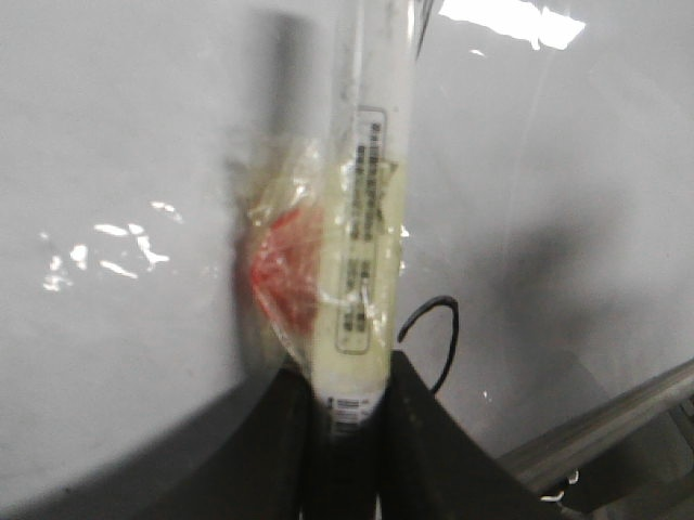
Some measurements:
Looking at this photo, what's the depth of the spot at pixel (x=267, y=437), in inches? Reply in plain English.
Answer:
Somewhere near 3in.
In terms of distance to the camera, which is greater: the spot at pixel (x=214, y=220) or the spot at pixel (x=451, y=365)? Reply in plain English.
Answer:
My answer is the spot at pixel (x=451, y=365).
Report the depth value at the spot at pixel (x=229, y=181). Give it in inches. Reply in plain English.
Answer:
Approximately 4in.
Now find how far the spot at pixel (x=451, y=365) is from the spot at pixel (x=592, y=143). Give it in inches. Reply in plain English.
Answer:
That's roughly 4in.
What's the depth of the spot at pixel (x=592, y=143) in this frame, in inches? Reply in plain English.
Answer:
Looks like 8in.
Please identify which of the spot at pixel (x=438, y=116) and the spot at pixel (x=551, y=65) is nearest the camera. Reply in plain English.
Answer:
Pretty sure it's the spot at pixel (x=438, y=116).
